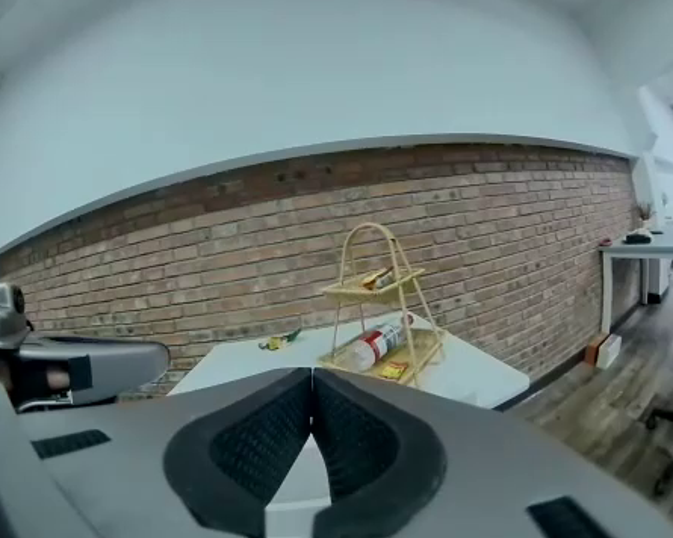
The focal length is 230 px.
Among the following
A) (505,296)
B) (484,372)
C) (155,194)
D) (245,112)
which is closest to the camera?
(484,372)

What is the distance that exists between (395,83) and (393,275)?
0.795 metres

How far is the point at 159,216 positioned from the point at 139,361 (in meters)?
0.955

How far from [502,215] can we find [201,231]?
134.7cm

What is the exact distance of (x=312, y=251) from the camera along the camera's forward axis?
2.858 ft

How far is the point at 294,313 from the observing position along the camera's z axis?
0.873 metres

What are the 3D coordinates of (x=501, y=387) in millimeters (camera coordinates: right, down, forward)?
(307, 218, 355)

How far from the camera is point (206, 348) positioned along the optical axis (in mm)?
834

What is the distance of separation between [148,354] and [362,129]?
86.6cm

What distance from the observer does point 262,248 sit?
2.779 ft

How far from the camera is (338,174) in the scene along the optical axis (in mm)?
867

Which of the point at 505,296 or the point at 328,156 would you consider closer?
the point at 328,156

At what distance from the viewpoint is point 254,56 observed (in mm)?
670

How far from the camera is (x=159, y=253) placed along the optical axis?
0.792 m

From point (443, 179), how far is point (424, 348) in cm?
74.5

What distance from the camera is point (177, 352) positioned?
2.684 feet

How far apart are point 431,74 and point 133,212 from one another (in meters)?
1.419

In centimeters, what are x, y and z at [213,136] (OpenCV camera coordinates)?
(-43.1, -47.7, 67.9)

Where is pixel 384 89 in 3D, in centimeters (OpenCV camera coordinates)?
(20.0, -68.6, 74.3)

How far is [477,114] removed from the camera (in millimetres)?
794

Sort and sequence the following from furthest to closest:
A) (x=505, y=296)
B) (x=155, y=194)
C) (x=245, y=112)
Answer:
(x=505, y=296) → (x=155, y=194) → (x=245, y=112)

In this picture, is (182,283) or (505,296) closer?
(182,283)
